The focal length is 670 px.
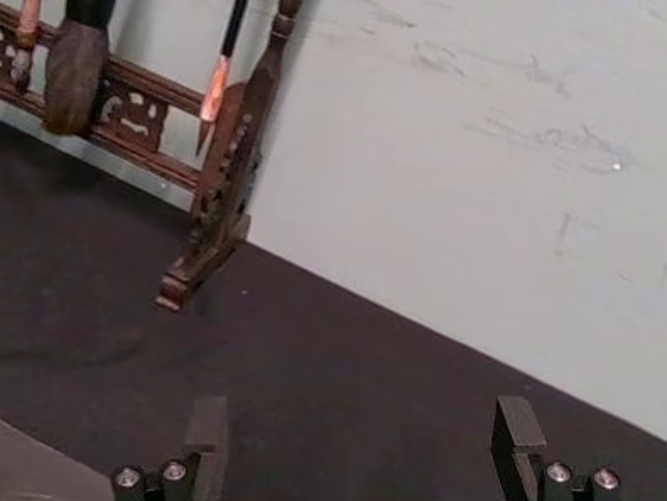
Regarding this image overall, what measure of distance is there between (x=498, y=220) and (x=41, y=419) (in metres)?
0.27

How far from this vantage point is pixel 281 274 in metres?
0.44

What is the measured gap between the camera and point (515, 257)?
40.6cm

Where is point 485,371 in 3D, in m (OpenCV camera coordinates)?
(0.095, 0.075, 0.421)

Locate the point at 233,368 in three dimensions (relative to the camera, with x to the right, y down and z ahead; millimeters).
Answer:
(-52, 61, 350)

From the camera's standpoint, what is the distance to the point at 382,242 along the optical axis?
0.43 metres

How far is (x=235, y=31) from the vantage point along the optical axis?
33.8 centimetres

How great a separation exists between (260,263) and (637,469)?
257 mm

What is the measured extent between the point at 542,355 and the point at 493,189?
0.373 ft

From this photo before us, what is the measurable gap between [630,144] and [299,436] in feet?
0.77

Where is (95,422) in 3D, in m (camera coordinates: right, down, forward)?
(-0.104, 0.075, 0.294)

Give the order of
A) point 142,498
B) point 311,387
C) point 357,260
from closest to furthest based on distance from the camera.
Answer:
point 142,498
point 311,387
point 357,260

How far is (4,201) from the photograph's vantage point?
1.325 feet

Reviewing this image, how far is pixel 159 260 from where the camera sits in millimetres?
406

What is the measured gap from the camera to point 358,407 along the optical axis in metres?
0.36

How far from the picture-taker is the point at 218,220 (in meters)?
0.38

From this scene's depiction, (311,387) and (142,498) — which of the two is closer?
(142,498)

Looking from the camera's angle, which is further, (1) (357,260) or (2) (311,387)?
(1) (357,260)

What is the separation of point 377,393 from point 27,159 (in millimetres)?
285

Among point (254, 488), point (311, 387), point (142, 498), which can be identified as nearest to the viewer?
point (142, 498)

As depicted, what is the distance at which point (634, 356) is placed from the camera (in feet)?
1.34

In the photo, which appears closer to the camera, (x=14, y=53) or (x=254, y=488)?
(x=254, y=488)

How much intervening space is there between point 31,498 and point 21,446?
1.01 inches
